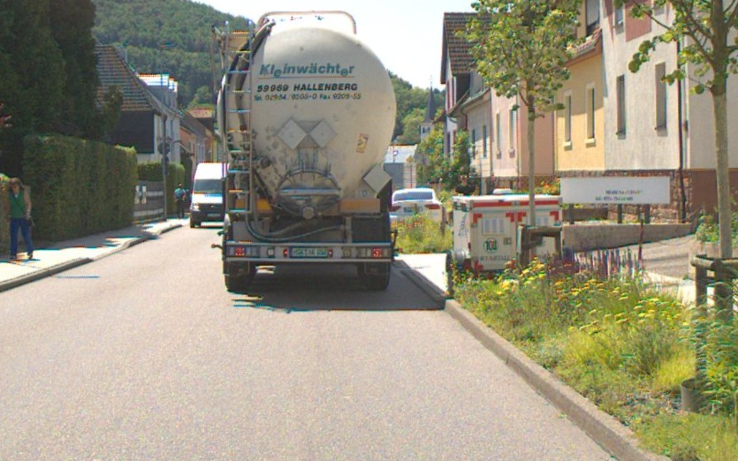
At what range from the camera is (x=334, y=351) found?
1369 centimetres

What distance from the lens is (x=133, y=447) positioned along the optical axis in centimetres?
867

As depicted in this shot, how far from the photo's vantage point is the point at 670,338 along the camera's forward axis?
35.2 ft

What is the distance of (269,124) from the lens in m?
19.1

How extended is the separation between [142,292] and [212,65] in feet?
13.7

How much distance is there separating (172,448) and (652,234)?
24.4m

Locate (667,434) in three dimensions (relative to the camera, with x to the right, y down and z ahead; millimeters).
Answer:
(1673, 1092, 8056)

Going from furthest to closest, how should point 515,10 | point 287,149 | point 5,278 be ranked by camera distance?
point 5,278
point 287,149
point 515,10

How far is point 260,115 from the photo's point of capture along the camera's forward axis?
19137 mm

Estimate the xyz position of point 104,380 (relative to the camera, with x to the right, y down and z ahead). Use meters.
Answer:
(-2.14, 1.16, 11.54)

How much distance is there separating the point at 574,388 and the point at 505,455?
6.79ft

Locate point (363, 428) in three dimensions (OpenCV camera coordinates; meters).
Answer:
(-0.03, 1.22, 9.30)

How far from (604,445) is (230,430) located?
240cm

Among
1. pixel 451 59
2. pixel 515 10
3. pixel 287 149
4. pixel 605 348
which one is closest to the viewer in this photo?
pixel 605 348

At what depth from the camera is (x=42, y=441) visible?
8748mm

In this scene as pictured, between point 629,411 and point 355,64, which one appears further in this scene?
point 355,64

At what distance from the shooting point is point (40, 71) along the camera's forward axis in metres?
41.7

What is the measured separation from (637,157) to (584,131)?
23.2 ft

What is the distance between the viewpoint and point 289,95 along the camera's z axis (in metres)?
19.0

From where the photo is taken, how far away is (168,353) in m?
13.4

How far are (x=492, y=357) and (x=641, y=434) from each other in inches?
195

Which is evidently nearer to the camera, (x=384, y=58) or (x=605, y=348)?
(x=605, y=348)

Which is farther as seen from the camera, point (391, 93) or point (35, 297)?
point (35, 297)
